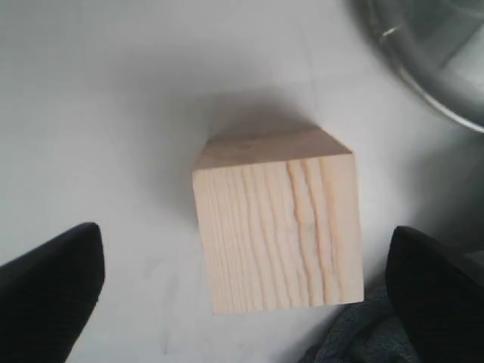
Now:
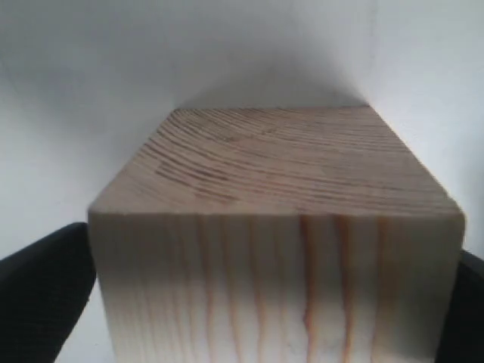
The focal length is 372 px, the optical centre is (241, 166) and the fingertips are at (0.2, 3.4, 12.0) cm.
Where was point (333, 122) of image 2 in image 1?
[300, 134]
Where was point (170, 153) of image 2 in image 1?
[218, 154]
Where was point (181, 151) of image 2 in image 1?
[222, 152]
